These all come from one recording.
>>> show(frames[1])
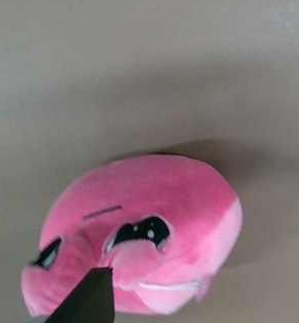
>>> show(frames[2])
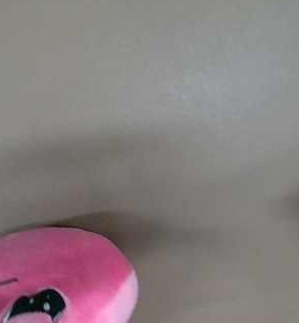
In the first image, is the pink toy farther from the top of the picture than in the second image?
No
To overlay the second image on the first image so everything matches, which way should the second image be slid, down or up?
Up
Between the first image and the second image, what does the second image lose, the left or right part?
Left
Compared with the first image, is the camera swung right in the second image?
Yes
